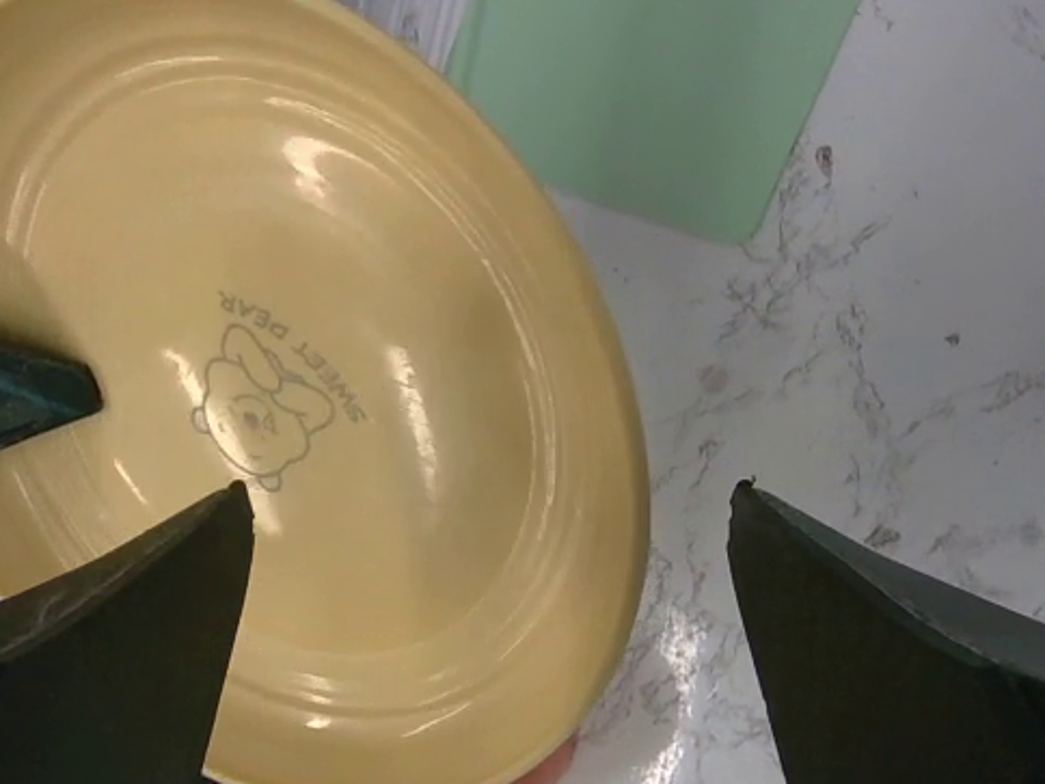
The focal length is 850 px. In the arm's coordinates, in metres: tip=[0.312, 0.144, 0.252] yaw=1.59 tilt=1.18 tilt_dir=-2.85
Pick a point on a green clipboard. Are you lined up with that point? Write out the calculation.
Green clipboard: at (659, 20)
Going straight down, the gripper lands at: (557, 518)
Gap right in the image ~ -0.047 m, after correcting for the viewing angle (in raw pixels, the point is right of the landing spot)
Gap up in the image ~ 0.262 m
Image right, in the arm's axes = (cos(yaw), sin(yaw)) = (cos(1.59), sin(1.59)) = (-0.019, 1.000)
Image up, in the arm's axes = (-sin(yaw), cos(yaw)) = (-1.000, -0.019)
Move = gap right * image right + gap up * image up = -0.047 * (-0.019, 1.000) + 0.262 * (-1.000, -0.019) = (-0.261, -0.052) m
Target = tip + move = (0.312, 0.144) + (-0.261, -0.052) = (0.051, 0.092) m
Length of the move = sqrt((-0.261)**2 + (-0.052)**2) = 0.266 m
Lined up (within 0.02 m)? 0.266 >= 0.02, so no
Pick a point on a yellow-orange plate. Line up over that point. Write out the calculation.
Yellow-orange plate: at (165, 171)
Going straight down, the gripper lands at: (557, 518)
Gap right in the image ~ -0.074 m
Gap up in the image ~ 0.077 m
Image right, in the arm's axes = (cos(yaw), sin(yaw)) = (cos(1.59), sin(1.59)) = (-0.019, 1.000)
Image up, in the arm's axes = (-sin(yaw), cos(yaw)) = (-1.000, -0.019)
Move = gap right * image right + gap up * image up = -0.074 * (-0.019, 1.000) + 0.077 * (-1.000, -0.019) = (-0.076, -0.075) m
Target = tip + move = (0.312, 0.144) + (-0.076, -0.075) = (0.236, 0.069) m
Length of the move = sqrt((-0.076)**2 + (-0.075)**2) = 0.107 m
Lined up already (within 0.02 m)? 0.107 >= 0.02, so no
